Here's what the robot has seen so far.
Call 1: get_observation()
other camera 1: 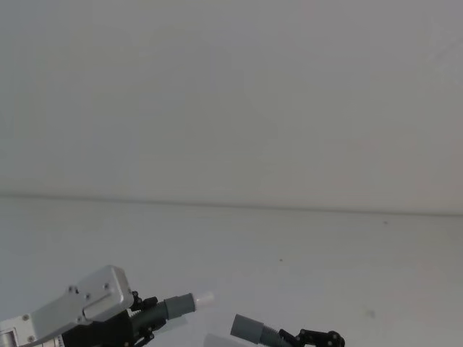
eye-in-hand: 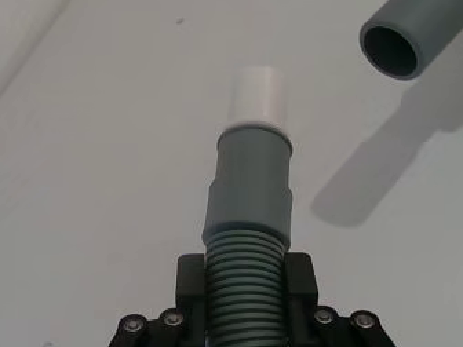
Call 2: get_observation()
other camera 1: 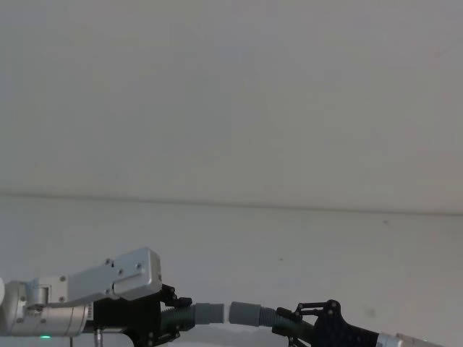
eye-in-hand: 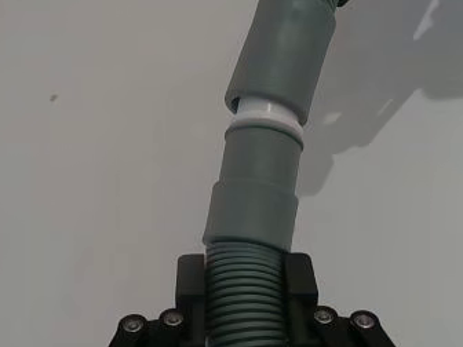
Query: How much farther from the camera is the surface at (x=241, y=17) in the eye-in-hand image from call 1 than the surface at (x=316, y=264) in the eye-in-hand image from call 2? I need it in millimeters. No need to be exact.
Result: 126 millimetres
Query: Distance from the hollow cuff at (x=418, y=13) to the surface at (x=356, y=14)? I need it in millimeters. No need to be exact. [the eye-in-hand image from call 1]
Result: Around 135 millimetres
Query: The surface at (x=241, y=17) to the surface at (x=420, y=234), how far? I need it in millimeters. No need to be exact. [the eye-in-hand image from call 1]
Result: Around 195 millimetres
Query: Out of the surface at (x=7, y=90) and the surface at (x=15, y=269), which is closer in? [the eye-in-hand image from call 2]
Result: The surface at (x=15, y=269)
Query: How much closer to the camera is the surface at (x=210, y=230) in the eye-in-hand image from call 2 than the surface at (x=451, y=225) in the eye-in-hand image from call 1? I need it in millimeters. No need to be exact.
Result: 59 millimetres
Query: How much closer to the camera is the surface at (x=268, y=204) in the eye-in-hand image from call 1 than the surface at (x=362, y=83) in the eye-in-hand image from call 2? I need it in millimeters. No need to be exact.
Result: 101 millimetres
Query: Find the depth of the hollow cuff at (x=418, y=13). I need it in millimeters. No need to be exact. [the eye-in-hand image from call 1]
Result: Around 185 millimetres
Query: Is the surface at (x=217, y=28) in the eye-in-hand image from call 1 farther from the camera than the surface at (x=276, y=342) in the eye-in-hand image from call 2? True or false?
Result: True
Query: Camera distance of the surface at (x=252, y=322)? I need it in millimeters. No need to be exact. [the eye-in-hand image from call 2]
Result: Around 146 millimetres
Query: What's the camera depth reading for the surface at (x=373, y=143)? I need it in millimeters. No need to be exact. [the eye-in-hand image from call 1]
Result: Around 261 millimetres
